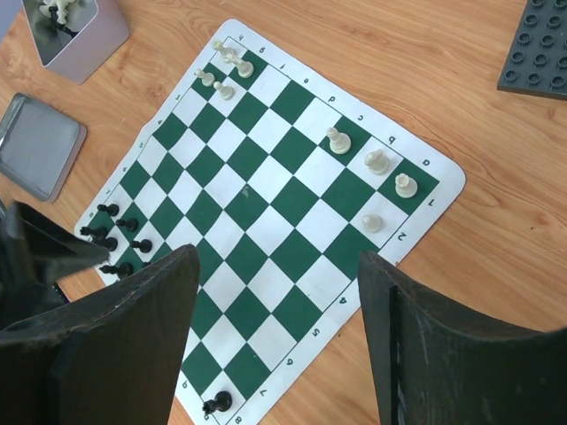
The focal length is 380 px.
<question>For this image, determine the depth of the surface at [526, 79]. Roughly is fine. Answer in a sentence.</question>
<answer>The camera is separated from the surface at [526, 79] by 29 cm.</answer>
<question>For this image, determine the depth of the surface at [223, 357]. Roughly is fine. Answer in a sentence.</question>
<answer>The camera is separated from the surface at [223, 357] by 37 cm.</answer>
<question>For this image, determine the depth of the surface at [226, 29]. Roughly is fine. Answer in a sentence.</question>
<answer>The camera is separated from the surface at [226, 29] by 45 cm.</answer>
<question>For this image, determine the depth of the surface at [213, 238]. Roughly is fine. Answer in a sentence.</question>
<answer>The camera is separated from the surface at [213, 238] by 40 cm.</answer>
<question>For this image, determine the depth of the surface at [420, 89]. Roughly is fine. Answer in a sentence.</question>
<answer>The camera is separated from the surface at [420, 89] by 33 cm.</answer>
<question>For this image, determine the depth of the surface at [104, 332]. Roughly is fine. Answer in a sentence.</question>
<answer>The camera is separated from the surface at [104, 332] by 8 cm.</answer>
